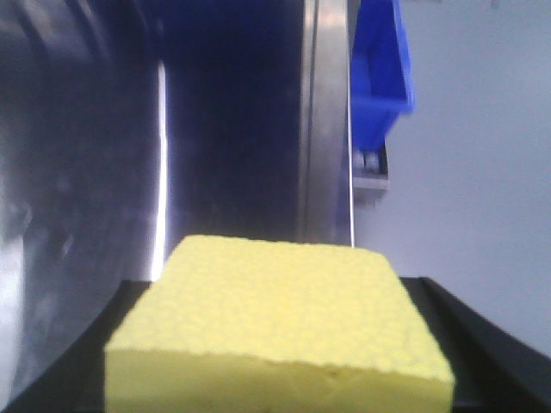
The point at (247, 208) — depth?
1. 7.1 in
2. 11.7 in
2. 11.7 in

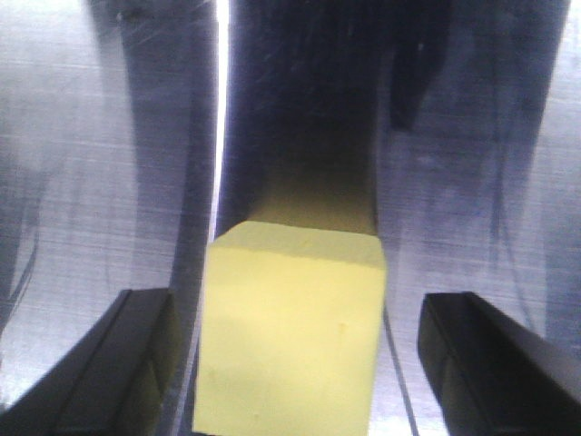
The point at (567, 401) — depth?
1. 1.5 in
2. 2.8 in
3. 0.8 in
2. 2.8 in

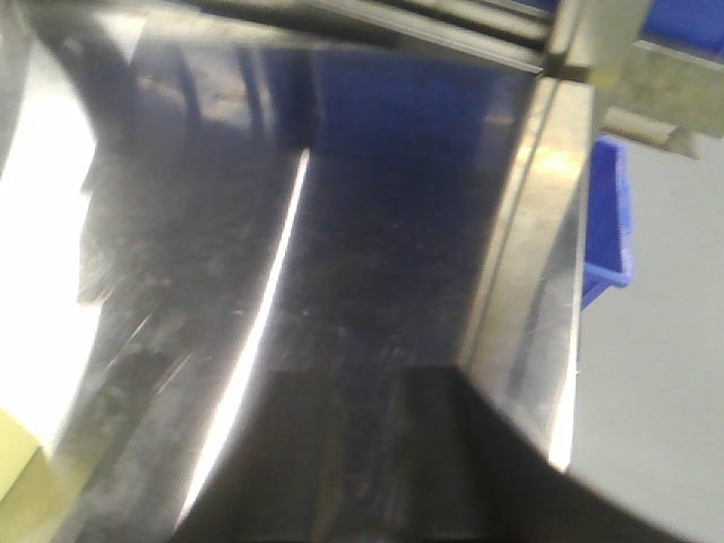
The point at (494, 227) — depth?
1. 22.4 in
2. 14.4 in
2. 14.4 in

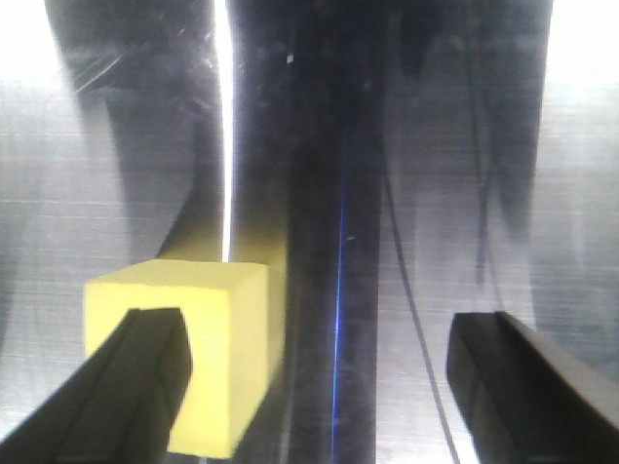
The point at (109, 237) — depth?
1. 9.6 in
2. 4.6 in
1. 9.6 in

